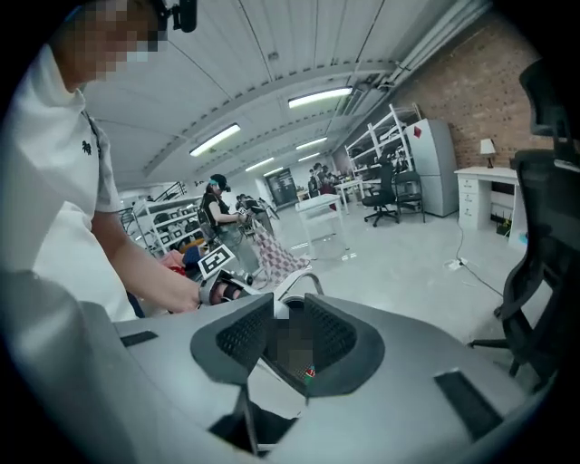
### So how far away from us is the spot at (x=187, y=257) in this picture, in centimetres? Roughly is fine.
183 cm

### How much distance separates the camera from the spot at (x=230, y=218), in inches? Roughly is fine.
55 in

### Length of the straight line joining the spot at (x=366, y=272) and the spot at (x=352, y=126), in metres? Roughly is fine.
5.22 m

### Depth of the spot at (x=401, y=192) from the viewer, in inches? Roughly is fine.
108 in

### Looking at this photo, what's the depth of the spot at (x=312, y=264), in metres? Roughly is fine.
1.88 m

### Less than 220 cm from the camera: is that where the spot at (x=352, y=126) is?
No

